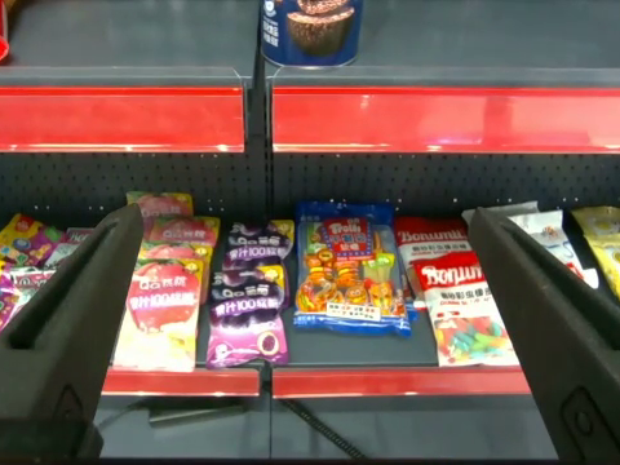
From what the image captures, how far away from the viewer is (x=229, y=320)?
588 millimetres

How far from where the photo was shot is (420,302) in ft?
2.08

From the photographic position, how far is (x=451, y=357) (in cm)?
59.2

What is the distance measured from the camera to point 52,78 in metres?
0.25

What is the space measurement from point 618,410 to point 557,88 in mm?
248

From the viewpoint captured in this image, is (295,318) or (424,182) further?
(424,182)

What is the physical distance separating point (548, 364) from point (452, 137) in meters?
0.21

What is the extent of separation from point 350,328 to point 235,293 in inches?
6.89

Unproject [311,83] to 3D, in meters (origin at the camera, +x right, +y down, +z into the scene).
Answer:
(0.001, -0.091, 0.260)

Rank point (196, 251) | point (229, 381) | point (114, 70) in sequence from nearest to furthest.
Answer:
point (114, 70) < point (229, 381) < point (196, 251)

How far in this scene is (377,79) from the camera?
26.2 centimetres

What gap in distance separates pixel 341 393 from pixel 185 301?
0.25 m

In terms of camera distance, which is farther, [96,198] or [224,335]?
[96,198]

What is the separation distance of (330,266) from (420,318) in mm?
151

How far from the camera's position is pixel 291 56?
0.27 m

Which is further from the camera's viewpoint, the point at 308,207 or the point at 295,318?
the point at 308,207

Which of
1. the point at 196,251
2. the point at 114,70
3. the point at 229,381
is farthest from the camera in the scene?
the point at 196,251

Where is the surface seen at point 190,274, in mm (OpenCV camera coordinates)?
(-175, 63, 609)

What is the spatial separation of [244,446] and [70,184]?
62.4 cm

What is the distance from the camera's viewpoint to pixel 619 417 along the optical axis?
0.07 metres

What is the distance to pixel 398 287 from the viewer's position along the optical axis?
24.96 inches

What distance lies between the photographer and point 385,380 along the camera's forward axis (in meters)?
0.58

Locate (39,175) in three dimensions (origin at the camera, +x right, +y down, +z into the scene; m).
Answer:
(-0.458, -0.097, 0.681)
